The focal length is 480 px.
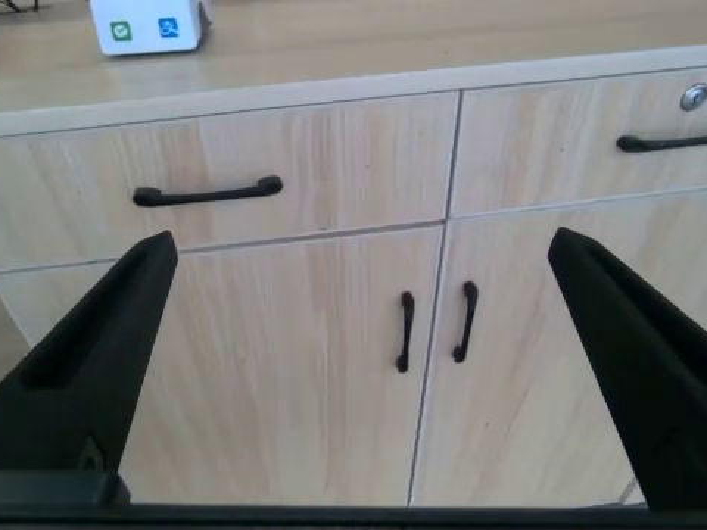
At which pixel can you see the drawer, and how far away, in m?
(208, 192), 0.401 m

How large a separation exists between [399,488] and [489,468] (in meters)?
0.16

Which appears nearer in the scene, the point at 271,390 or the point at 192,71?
the point at 192,71

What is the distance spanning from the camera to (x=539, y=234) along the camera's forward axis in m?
0.52

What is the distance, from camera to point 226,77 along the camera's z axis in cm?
38.8

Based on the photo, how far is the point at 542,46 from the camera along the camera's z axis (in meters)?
0.42

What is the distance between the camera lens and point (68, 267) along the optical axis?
437 mm

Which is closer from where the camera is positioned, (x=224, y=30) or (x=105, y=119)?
(x=105, y=119)

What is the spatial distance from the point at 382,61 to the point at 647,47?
0.22 m

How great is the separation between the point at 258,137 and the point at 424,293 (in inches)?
10.20

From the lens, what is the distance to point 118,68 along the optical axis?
41.8 centimetres

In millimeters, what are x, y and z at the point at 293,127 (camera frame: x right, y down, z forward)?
(-49, -111, 388)

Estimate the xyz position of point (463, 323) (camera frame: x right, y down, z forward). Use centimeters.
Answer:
(13.1, 7.1, 58.9)

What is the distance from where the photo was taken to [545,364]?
2.228 feet

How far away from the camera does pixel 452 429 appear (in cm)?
74.3

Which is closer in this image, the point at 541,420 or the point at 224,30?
the point at 224,30

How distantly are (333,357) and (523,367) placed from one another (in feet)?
0.90

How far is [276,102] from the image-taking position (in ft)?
1.22
